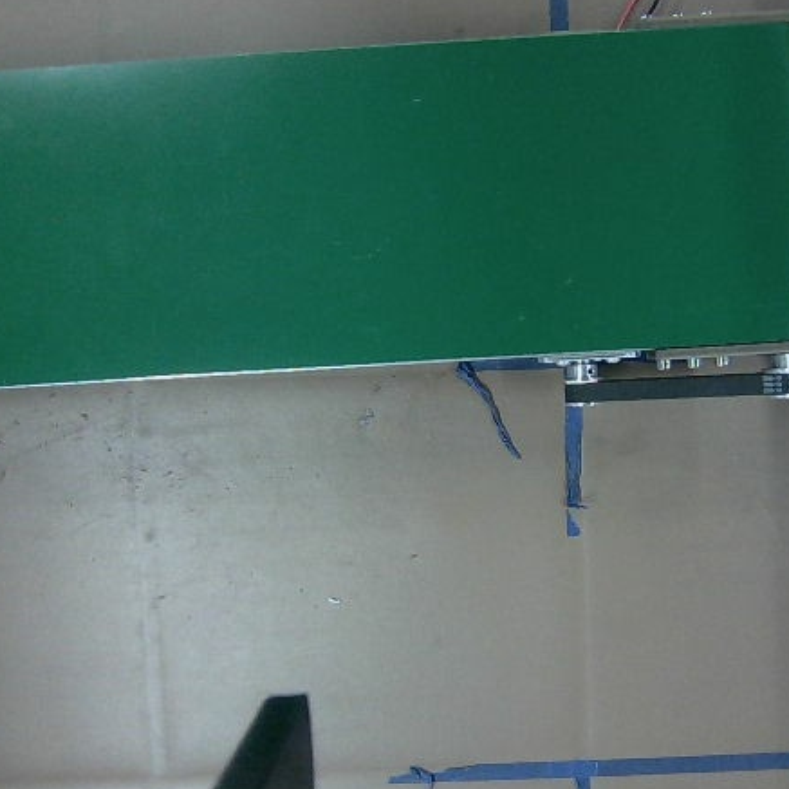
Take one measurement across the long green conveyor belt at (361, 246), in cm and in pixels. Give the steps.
Physical size ≈ 14.8 cm
Endpoints: (350, 49), (368, 363)
Size in the image = √((368 − 350)² + (363 − 49)²) = 315 px
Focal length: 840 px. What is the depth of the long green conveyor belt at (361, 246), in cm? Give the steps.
Distance = focal length × physical size / size in the image = 840 × 14.8 / 315 = 39.5 cm
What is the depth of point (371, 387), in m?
0.476
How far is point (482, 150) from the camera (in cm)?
39.8
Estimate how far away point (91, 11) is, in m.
0.461
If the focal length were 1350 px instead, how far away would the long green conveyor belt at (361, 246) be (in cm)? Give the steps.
Distance = focal length × physical size / size in the image = 1350 × 14.8 / 315 = 63.4 cm
